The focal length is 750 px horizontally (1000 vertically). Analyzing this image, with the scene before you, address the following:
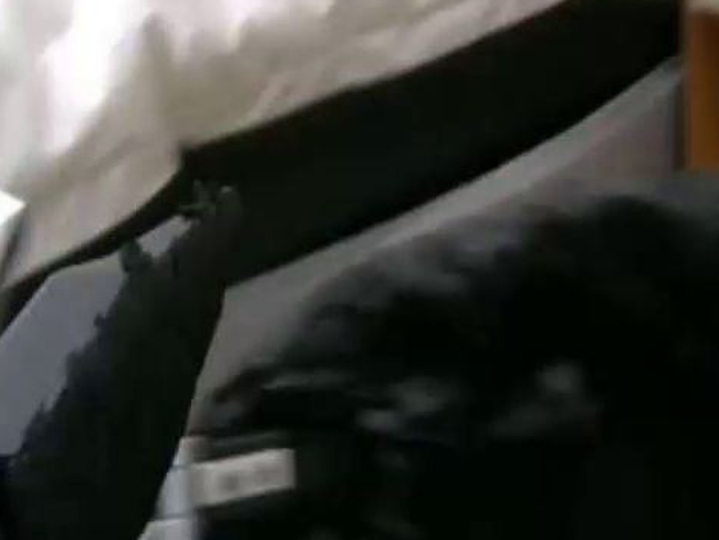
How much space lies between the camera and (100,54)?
2.108ft

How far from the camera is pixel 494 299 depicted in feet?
0.82

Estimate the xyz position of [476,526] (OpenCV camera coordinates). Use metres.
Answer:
(0.043, 0.070, 0.270)

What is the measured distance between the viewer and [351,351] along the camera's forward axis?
26.8 centimetres

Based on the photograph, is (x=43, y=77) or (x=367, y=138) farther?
(x=367, y=138)

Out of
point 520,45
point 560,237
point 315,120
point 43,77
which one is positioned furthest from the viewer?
point 520,45

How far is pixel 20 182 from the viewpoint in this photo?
0.64 m

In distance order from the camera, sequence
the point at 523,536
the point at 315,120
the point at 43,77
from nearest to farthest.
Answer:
the point at 523,536 → the point at 43,77 → the point at 315,120

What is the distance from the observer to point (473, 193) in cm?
89.8

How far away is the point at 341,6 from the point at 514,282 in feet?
1.82

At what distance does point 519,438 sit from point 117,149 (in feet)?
1.62

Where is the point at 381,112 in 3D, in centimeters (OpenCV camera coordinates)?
(2.8, -13.3, 84.1)

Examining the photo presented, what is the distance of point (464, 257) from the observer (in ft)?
0.83

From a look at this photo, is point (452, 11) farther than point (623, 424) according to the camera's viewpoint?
Yes

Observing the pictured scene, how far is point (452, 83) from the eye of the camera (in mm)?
876

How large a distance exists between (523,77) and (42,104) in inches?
21.85

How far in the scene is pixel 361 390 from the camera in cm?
26.8

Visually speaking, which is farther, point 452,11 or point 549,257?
point 452,11

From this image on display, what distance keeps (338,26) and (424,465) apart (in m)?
0.55

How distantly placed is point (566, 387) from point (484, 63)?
2.255 feet

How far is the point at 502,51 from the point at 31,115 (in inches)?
20.66

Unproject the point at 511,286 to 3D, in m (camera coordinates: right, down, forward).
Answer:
(0.052, 0.004, 0.246)

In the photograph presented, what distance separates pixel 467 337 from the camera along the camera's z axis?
25.6cm
